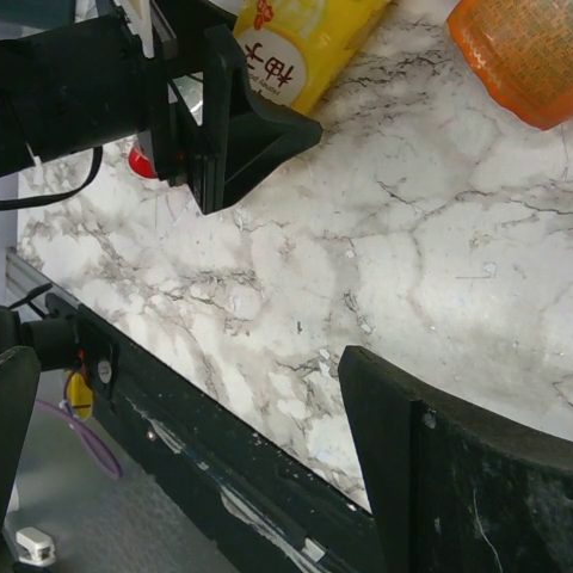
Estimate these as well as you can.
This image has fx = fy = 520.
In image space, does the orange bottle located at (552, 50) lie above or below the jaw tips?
above

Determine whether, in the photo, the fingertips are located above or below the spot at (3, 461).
above

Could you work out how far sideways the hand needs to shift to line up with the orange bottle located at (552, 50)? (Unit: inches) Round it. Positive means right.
+5

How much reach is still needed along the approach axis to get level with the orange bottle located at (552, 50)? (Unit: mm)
89

